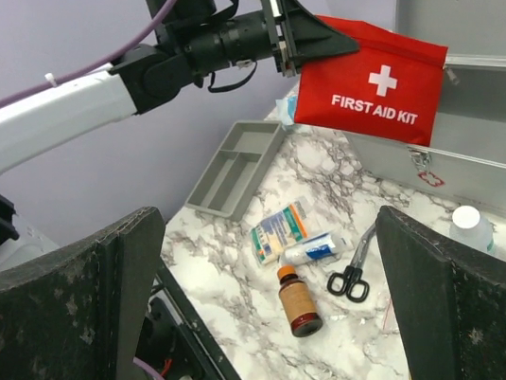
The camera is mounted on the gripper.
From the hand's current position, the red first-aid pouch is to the right.
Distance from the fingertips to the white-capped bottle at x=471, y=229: 33.6 centimetres.
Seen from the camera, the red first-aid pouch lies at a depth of 43.7 centimetres.
